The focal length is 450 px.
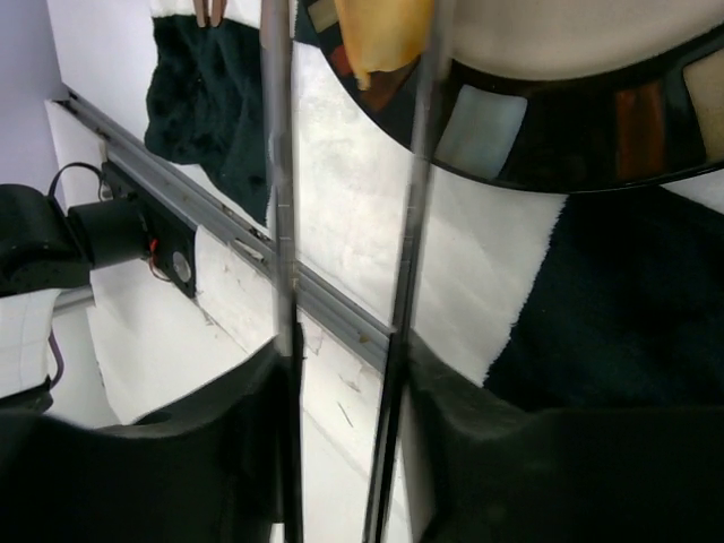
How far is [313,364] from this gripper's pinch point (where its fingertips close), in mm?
173

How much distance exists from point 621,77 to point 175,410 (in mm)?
136

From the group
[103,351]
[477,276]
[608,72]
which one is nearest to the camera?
[608,72]

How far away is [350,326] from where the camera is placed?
0.269 metres

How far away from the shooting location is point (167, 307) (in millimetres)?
507

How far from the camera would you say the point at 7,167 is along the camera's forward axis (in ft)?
1.911

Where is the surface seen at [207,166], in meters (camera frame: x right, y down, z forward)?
(-0.107, -0.074, 0.304)

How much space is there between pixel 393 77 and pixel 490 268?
0.272 feet

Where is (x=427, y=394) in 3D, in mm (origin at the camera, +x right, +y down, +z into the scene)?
(12, 23, 86)

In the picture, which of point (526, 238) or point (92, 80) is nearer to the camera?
point (526, 238)

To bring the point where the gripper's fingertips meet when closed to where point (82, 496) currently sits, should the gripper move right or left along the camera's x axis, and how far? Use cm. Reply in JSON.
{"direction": "left", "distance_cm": 1.9}

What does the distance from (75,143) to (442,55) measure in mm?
545

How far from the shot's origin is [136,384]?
71.6 cm

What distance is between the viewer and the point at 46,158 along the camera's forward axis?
608mm

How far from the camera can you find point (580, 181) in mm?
129

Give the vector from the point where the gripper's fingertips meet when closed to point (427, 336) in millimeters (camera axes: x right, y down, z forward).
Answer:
(36, 11, 68)

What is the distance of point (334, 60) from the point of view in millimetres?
179

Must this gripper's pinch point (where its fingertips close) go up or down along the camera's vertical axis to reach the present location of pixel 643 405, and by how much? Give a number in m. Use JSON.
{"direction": "down", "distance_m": 0.025}

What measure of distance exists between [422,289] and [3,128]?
623mm

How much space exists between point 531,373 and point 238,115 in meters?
0.213

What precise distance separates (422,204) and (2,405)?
21.71 inches

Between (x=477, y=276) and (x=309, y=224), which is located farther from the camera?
(x=309, y=224)

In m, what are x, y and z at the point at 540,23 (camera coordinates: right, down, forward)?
(0.053, -0.076, 0.134)

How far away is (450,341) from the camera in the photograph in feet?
0.678

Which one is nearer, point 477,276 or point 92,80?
point 477,276

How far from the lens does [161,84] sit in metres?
0.300

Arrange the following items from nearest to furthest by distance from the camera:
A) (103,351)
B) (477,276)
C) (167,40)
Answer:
(477,276) < (167,40) < (103,351)
